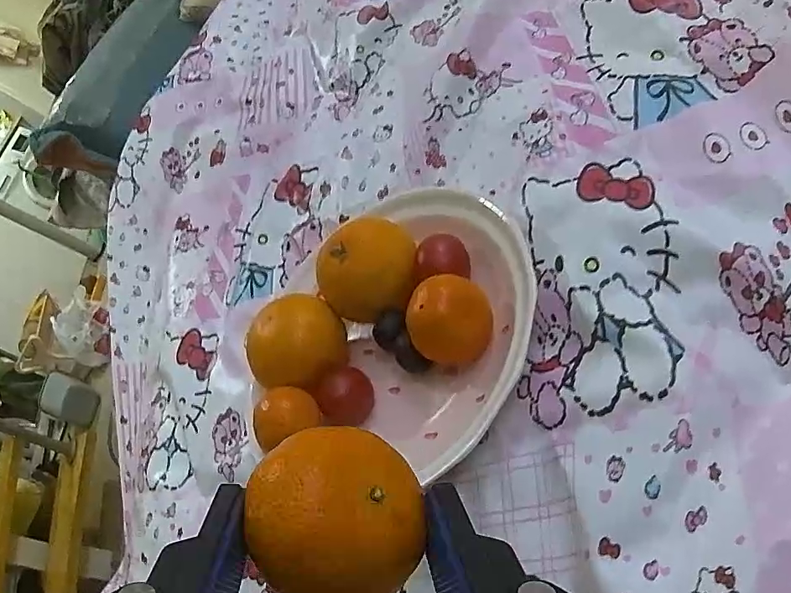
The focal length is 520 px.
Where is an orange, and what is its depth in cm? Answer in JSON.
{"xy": [336, 533], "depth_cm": 10.4}
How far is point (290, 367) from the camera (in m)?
0.293
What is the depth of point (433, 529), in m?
0.107
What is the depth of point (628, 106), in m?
0.223
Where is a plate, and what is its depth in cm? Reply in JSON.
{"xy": [434, 416], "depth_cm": 26.2}
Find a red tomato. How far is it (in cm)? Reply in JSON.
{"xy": [346, 397], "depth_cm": 28.5}
